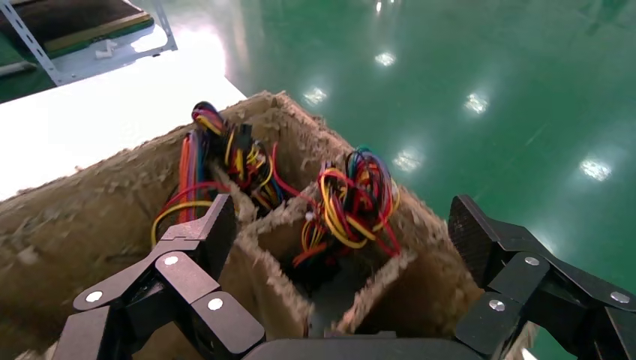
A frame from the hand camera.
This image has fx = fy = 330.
Of the spot at pixel (133, 13) and the spot at pixel (195, 31), the one farther from the camera is the spot at pixel (195, 31).
In this image, the depth of the spot at pixel (184, 30) is roughly 230 centimetres.
From the lens, the spot at pixel (368, 64) is about 193 centimetres away.
Comparing the spot at pixel (616, 251) with the spot at pixel (376, 19), the nearer to the camera is the spot at pixel (616, 251).
The estimated depth of the spot at pixel (598, 18) from the camera is 225 centimetres.
As the crow flies, the spot at pixel (184, 30) to the spot at pixel (598, 18) is 289 centimetres.
